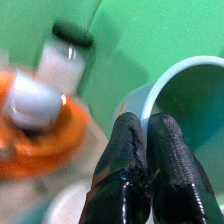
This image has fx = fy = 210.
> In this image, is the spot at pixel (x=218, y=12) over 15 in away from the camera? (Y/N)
N
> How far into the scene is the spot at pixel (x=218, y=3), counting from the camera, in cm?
Roughly 25.5 cm
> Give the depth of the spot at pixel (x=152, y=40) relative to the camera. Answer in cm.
Roughly 34.6 cm
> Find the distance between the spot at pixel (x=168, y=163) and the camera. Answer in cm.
Roughly 6.3 cm
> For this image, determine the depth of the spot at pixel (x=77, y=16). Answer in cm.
Roughly 49.0 cm
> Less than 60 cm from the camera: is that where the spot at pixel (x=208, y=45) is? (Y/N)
Y
